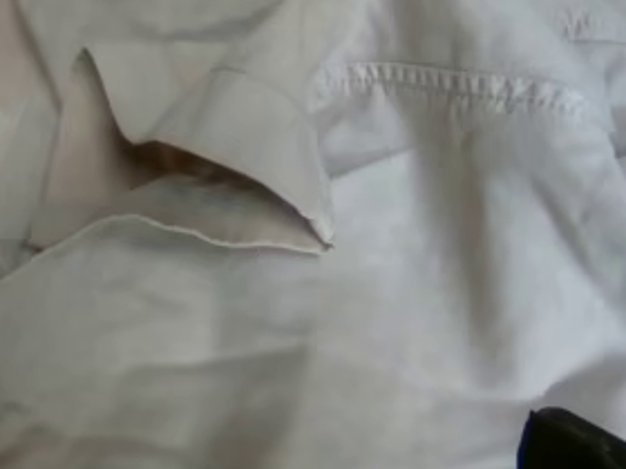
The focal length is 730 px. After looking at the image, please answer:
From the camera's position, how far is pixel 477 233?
26.1 centimetres

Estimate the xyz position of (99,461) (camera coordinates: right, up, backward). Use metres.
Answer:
(-0.070, -0.075, -0.235)

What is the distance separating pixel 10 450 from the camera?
0.231 m

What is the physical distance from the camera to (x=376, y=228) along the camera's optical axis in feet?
0.853

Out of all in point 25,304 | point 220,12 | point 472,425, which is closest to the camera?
point 25,304

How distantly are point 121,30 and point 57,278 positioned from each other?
10.0 centimetres

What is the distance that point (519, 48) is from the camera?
0.256 metres

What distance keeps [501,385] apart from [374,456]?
0.158ft

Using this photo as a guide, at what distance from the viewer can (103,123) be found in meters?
0.259

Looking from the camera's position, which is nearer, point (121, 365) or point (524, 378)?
point (121, 365)

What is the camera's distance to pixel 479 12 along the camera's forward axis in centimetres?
25.4

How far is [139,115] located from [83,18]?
4.7cm

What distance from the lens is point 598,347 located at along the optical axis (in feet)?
0.862

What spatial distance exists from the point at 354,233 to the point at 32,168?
0.120 m

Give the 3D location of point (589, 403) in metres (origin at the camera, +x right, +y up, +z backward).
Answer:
(0.087, -0.054, -0.260)

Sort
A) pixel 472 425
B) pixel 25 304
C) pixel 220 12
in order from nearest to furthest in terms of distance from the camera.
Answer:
pixel 25 304, pixel 472 425, pixel 220 12

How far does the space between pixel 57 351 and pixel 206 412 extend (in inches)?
2.10

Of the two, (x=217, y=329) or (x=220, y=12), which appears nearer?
(x=217, y=329)

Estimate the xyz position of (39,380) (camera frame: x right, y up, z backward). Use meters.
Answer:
(-0.090, -0.049, -0.231)

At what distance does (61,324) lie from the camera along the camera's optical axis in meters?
0.234

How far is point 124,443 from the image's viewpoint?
236 millimetres

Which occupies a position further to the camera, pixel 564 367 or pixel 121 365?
pixel 564 367

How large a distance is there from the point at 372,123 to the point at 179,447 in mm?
129
